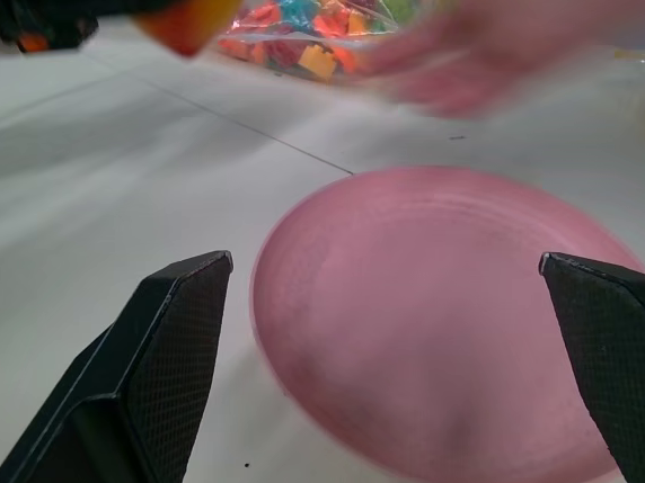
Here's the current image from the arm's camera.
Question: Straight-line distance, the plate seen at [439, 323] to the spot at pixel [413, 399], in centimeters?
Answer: 4.7 centimeters.

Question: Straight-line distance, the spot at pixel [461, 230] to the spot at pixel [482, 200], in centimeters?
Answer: 2.8 centimeters.

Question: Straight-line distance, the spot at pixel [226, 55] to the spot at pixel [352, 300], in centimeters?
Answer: 38.8 centimeters.

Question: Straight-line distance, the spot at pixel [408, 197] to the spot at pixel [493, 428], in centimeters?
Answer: 14.8 centimeters.

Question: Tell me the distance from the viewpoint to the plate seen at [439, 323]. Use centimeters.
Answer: 22.0 centimeters.

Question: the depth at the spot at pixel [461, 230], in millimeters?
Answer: 274 millimeters.

